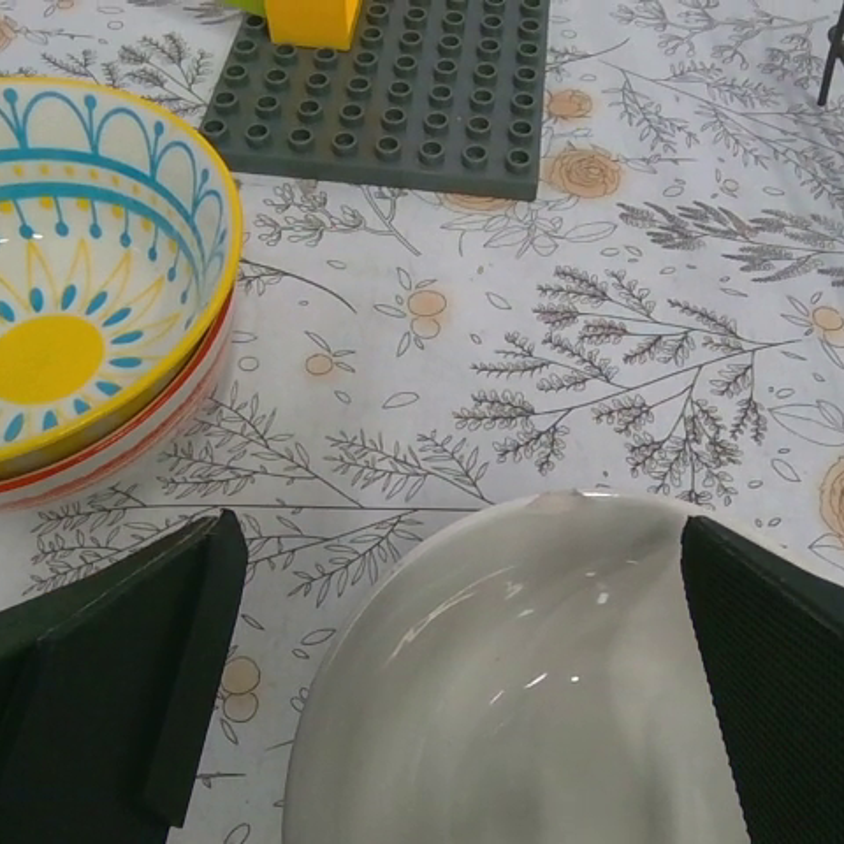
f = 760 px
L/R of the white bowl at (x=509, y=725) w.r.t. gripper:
Right.
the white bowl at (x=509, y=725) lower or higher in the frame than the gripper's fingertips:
Lower.
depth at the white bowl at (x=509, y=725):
18 centimetres.
